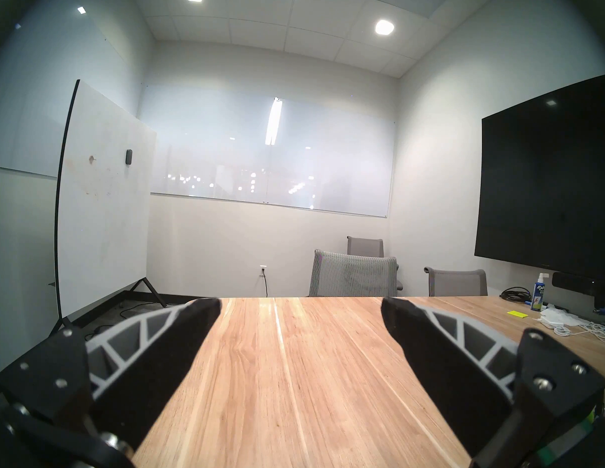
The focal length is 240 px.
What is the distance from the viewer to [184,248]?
8.624ft

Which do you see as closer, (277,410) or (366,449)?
(366,449)

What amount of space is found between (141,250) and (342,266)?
2068 mm

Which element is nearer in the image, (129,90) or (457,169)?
(457,169)

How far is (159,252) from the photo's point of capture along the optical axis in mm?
2585

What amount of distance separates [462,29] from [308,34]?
1521 millimetres

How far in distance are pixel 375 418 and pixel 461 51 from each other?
2.76 meters

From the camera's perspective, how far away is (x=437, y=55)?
7.084ft

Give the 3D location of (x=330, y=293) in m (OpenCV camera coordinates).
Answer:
(0.154, 0.318, 1.291)

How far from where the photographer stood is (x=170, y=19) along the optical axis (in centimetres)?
207.8

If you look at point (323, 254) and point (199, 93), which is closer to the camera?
point (323, 254)

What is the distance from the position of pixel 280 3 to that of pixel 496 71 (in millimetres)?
1945

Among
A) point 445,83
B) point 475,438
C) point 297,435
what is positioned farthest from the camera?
point 445,83

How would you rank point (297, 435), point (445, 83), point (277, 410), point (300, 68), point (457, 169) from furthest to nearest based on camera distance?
1. point (300, 68)
2. point (445, 83)
3. point (457, 169)
4. point (277, 410)
5. point (297, 435)

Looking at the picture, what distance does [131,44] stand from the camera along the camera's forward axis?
195.5 cm

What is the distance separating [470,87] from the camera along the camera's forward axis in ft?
5.77

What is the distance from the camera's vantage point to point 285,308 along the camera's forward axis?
33.58 inches

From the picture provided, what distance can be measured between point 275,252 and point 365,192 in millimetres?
1299

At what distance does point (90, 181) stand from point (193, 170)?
1.21 metres

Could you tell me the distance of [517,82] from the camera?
4.265 feet

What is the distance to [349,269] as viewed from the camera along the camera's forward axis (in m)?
1.30

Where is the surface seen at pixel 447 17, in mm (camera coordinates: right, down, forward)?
(1317, -1976, 1750)

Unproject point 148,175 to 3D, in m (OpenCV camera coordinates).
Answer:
(-1.526, -0.587, 2.278)
